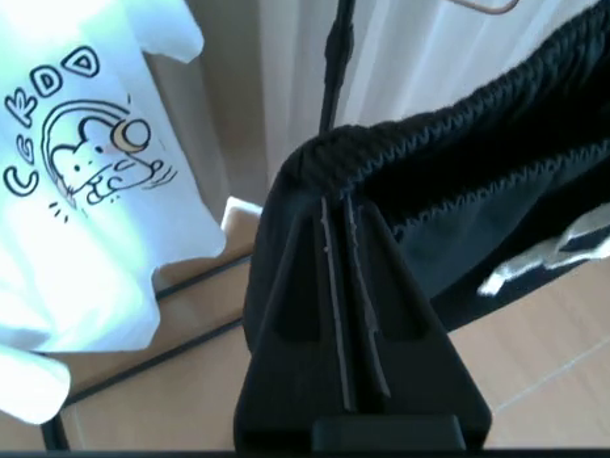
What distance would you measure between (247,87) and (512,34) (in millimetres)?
761

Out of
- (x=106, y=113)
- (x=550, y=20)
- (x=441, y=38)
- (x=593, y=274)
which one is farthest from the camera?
(x=593, y=274)

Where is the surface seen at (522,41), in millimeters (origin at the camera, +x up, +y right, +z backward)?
(523, 605, -1202)

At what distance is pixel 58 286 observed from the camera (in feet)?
1.752

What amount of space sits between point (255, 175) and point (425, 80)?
507 millimetres

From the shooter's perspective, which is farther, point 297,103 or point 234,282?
point 234,282

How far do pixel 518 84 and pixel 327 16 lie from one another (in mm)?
774

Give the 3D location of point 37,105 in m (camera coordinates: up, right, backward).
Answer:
(0.126, -0.274, -0.437)

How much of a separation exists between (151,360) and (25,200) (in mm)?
808

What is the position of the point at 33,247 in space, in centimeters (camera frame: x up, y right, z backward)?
(-2.0, -29.8, -46.9)

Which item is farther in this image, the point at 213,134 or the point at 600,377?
the point at 600,377

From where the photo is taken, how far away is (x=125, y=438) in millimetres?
1064

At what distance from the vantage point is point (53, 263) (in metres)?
0.510

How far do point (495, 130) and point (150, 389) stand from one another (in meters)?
1.168

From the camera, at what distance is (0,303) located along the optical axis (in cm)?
43.5

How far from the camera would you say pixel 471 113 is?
13.3 cm

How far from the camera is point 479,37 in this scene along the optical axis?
1082mm

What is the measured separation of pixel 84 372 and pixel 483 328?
3.613ft

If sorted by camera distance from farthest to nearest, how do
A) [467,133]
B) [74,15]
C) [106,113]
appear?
[106,113] → [74,15] → [467,133]

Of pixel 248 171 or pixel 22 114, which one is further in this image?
pixel 248 171

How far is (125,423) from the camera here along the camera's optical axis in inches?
42.52

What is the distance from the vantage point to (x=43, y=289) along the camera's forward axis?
509 millimetres

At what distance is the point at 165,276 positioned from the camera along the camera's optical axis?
124.3 cm
